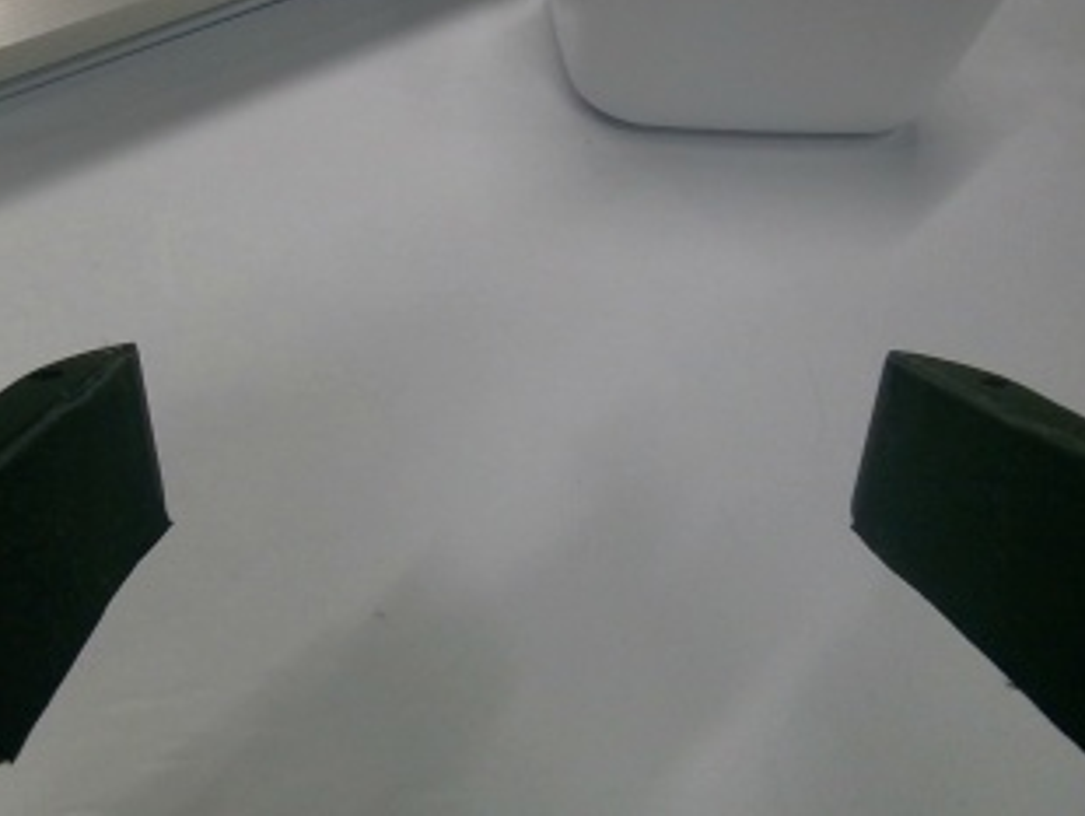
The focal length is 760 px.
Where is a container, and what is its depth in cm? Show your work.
Location: (764, 43)
Endpoints: (561, 54), (964, 54)
Size in the image = 964 - 561 = 403 px
Physical size ~ 11.0 cm
Depth = focal length * physical size / size in the image = 760 * 11.0 / 403 = 20.7 cm
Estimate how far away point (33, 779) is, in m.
0.123
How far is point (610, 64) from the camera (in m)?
0.221
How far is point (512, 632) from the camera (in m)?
0.141
